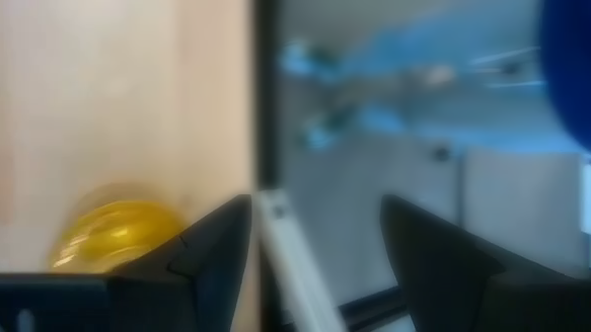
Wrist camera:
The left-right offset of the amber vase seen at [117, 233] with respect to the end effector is 0.11 m left.
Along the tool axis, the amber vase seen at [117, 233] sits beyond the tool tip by 0.07 m.
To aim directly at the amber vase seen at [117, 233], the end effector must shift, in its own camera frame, down.
